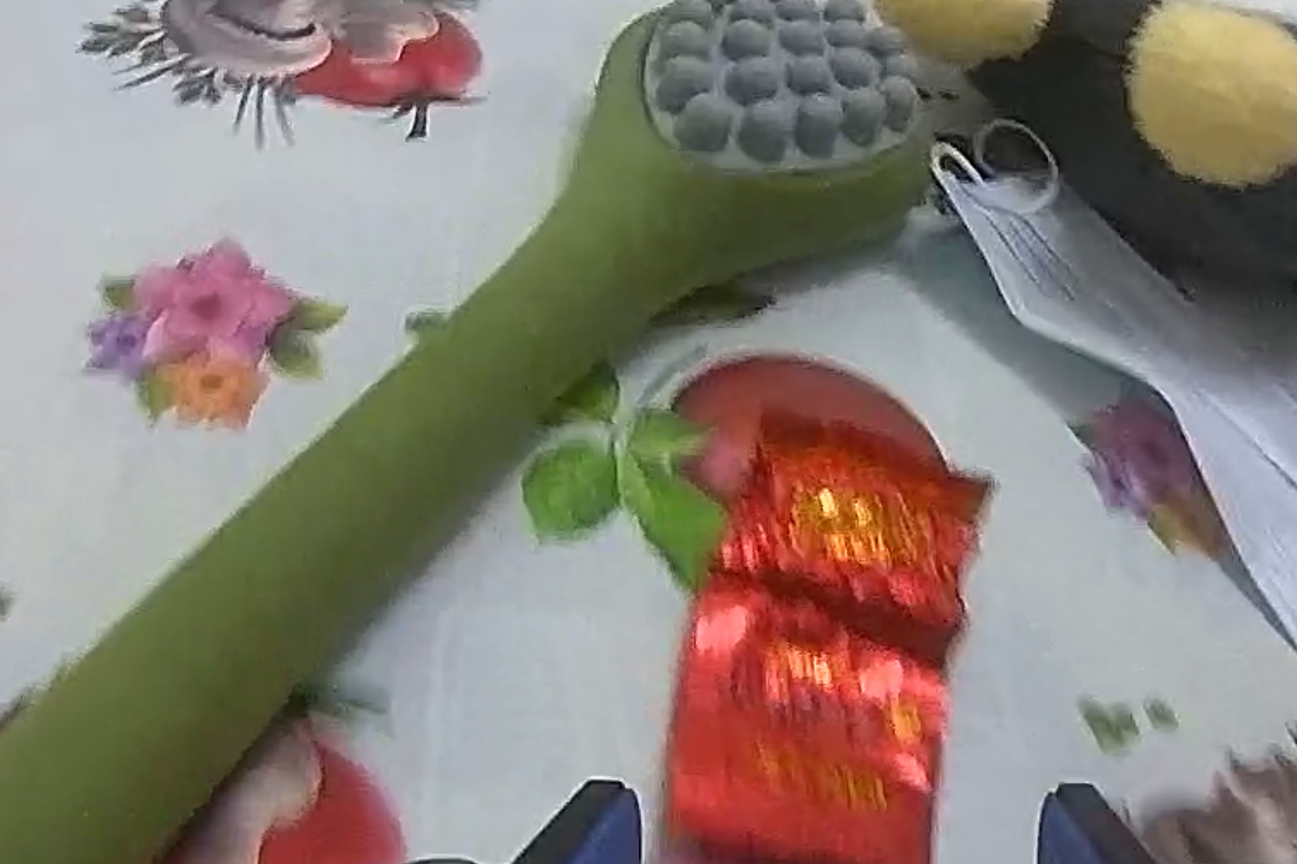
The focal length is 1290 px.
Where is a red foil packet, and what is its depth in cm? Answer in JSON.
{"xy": [849, 524], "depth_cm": 27.3}
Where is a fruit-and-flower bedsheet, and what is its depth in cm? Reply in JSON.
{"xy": [229, 81], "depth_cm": 32.1}
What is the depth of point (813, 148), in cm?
32.8
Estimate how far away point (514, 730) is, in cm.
23.3
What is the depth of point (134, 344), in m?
0.255
